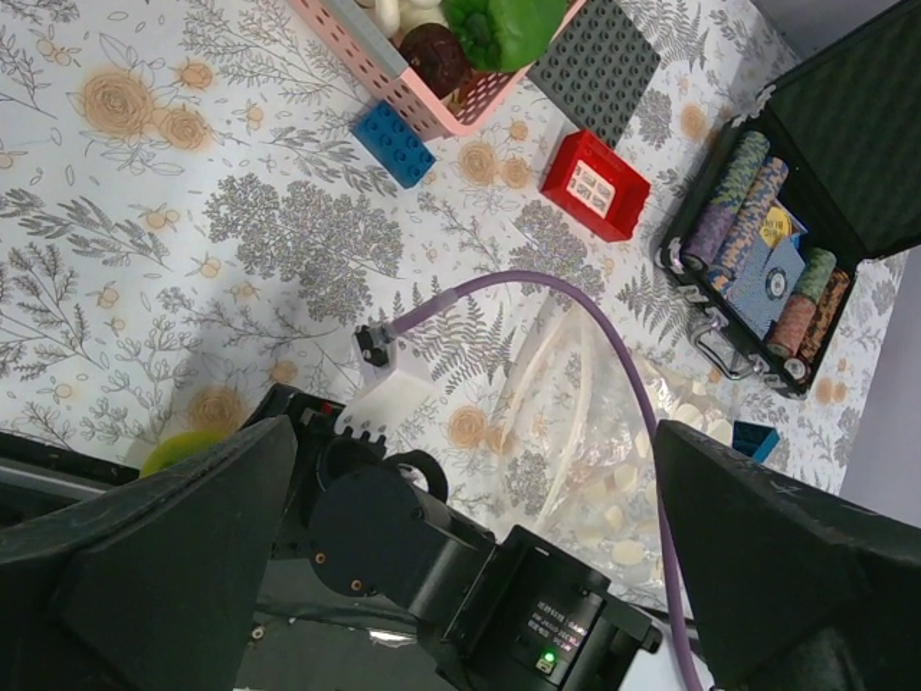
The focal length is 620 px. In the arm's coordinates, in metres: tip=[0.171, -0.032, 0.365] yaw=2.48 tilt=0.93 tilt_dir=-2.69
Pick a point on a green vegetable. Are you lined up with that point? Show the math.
Green vegetable: at (505, 29)
Going straight down, the gripper lands at: (228, 347)
Gap right in the picture ≈ 0.171 m
Gap up in the picture ≈ 0.225 m
Picture right, in the arm's axes = (cos(yaw), sin(yaw)) = (cos(2.48), sin(2.48)) = (-0.789, 0.614)
Picture up, in the arm's axes = (-sin(yaw), cos(yaw)) = (-0.614, -0.789)
Move = gap right · picture right + gap up · picture up = 0.171 · (-0.789, 0.614) + 0.225 · (-0.614, -0.789) = (-0.273, -0.073) m
Target = tip + move = (0.171, -0.032) + (-0.273, -0.073) = (-0.102, -0.105) m
Distance to move = √((-0.273)² + (-0.073)²) = 0.283 m
Lined up (within 0.02 m)? 0.283 ≥ 0.02, so no
